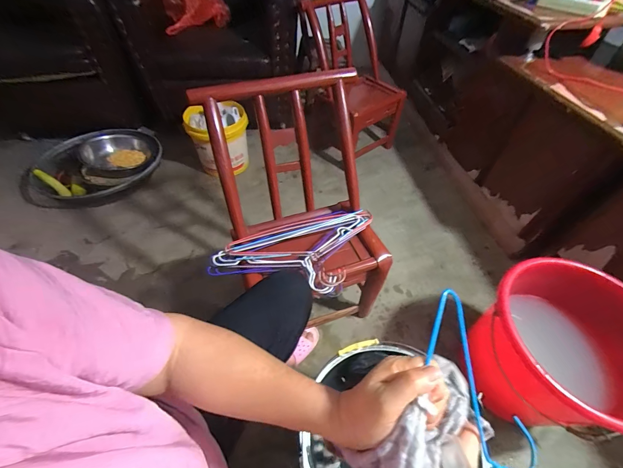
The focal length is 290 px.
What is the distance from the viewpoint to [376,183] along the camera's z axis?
1.387 metres

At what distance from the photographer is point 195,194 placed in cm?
125.5

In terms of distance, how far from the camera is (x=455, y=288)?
1042 mm

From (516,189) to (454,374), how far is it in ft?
3.288

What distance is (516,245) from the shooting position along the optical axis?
1066 millimetres

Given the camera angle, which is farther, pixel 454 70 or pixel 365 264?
pixel 454 70

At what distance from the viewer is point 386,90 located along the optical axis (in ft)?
4.442

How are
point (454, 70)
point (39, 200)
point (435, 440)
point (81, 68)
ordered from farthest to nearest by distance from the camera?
1. point (454, 70)
2. point (39, 200)
3. point (81, 68)
4. point (435, 440)

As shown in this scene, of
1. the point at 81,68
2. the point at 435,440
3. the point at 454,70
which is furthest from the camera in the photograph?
the point at 454,70

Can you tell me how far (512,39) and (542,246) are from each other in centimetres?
75.0

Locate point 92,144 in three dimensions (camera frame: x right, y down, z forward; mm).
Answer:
(-916, -374, 1197)

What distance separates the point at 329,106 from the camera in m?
1.402

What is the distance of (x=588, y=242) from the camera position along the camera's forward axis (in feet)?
2.831

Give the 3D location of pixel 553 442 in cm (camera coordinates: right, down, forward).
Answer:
(63.6, 54.6, 75.0)

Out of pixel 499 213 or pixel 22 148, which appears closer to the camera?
pixel 499 213

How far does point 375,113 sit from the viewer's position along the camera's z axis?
1317mm

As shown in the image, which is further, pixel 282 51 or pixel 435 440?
pixel 282 51

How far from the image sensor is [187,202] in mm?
1231

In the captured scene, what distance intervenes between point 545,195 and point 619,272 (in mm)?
296

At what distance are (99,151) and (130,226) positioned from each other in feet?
1.319

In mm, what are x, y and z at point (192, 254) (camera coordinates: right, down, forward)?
(-462, 79, 1111)

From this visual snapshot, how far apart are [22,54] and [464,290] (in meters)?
1.686

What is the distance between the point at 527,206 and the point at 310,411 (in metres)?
1.099
